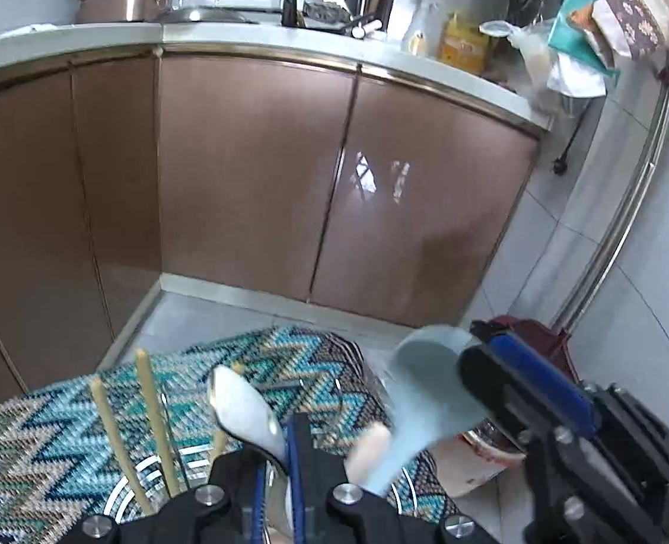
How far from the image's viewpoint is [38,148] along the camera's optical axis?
39.2 cm

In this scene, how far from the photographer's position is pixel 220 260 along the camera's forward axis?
3.244 feet

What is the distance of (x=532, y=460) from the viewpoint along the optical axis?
0.304 feet

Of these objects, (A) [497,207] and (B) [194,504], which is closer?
(B) [194,504]

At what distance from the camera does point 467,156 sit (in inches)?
31.02

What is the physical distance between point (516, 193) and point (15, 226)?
40.32 inches

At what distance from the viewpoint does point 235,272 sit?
1010 millimetres

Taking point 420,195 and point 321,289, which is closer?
point 420,195

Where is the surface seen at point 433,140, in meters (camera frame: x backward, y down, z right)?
(-0.776, -0.301, 0.232)

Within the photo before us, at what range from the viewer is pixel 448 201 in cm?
85.7

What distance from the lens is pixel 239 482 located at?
76 mm

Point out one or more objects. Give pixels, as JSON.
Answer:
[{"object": "white ceramic spoon", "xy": [244, 412]}]

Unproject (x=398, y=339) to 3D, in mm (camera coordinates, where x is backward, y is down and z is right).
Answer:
(-1084, 200, 198)

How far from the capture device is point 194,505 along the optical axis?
6.4 centimetres

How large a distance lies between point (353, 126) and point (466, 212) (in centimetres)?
34.4

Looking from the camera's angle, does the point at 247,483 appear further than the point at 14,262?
No

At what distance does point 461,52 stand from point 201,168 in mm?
926

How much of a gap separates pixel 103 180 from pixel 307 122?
44.9cm
